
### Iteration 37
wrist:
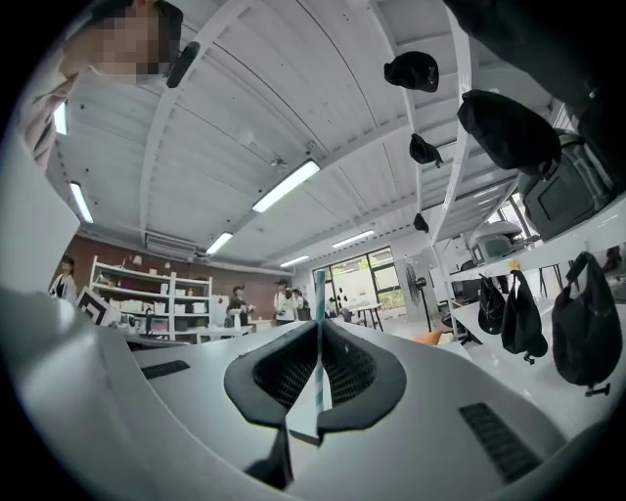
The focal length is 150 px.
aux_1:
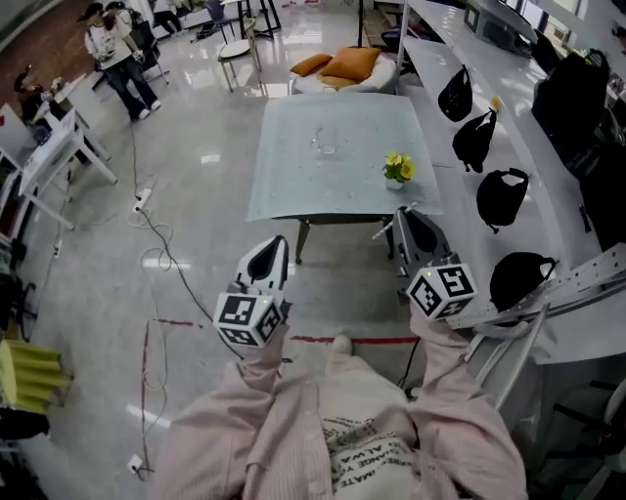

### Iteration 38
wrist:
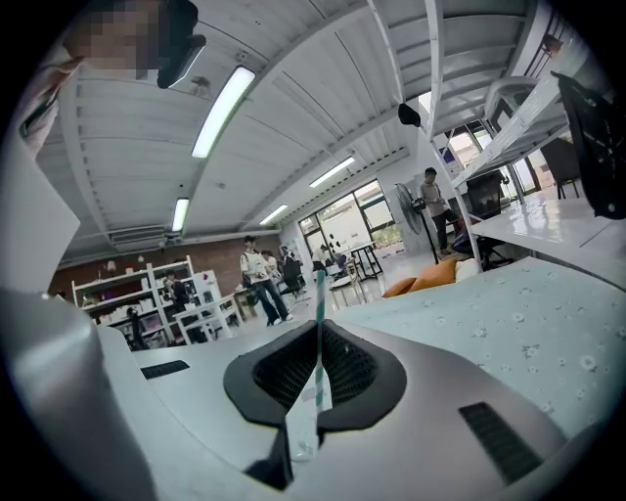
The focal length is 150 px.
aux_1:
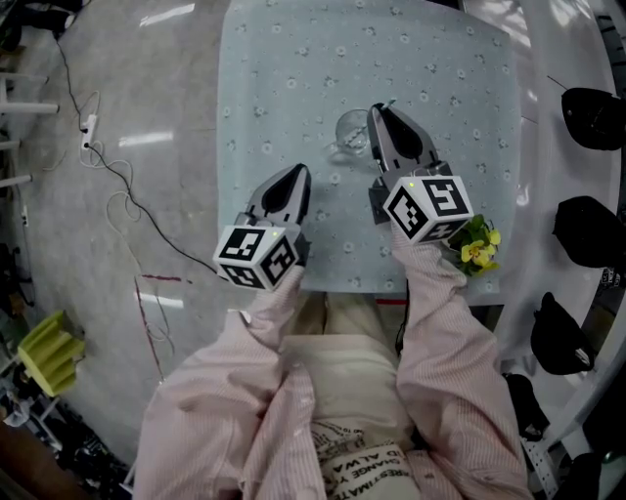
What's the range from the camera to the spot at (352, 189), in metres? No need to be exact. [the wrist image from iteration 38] 4.4 metres
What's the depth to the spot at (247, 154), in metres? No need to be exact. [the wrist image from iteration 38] 2.1 metres
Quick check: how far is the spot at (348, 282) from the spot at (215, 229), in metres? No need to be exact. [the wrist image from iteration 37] 4.5 metres
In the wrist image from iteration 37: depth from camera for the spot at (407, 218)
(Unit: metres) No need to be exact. 4.1 metres
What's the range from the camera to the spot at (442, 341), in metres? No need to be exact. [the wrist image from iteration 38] 0.2 metres
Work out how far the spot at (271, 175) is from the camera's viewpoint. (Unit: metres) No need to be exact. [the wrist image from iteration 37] 2.1 metres
